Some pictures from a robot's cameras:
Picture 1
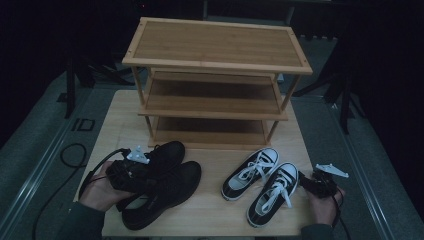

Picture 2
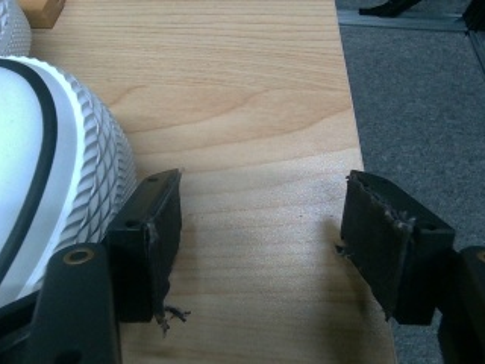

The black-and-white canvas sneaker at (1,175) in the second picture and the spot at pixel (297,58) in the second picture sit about 12.6 cm from each other.
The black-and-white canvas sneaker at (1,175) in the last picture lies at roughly 6.9 cm from the camera.
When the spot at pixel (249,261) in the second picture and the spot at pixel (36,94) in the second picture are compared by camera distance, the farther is the spot at pixel (249,261) in the second picture.
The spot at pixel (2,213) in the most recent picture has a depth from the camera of 6.7 cm.
